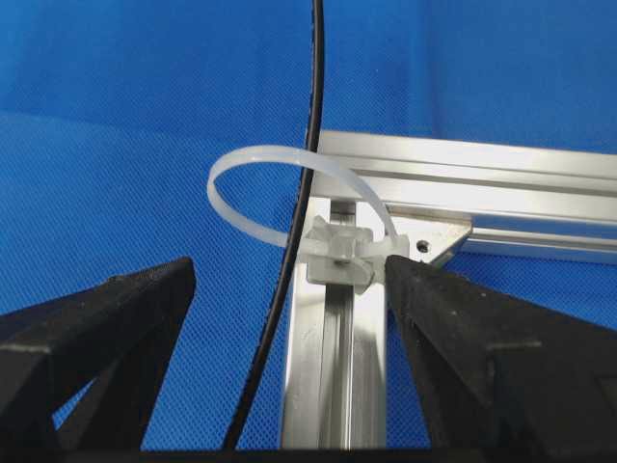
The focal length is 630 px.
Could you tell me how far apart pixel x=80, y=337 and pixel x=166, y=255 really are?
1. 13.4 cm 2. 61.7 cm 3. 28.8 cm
1
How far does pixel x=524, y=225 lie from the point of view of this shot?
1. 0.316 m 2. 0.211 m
2
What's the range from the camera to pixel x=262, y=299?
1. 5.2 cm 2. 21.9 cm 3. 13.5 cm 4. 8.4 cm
2
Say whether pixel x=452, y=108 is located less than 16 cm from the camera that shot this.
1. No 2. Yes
1
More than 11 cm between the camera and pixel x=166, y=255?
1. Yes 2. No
1
